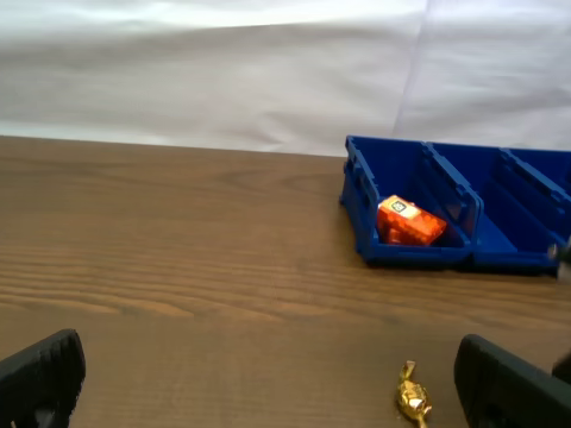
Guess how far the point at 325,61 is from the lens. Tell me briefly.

Approximately 20.8 inches.

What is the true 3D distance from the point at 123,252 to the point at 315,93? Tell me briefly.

It comes to 13.5 inches.

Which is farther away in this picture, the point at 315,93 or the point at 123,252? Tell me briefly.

The point at 315,93 is more distant.

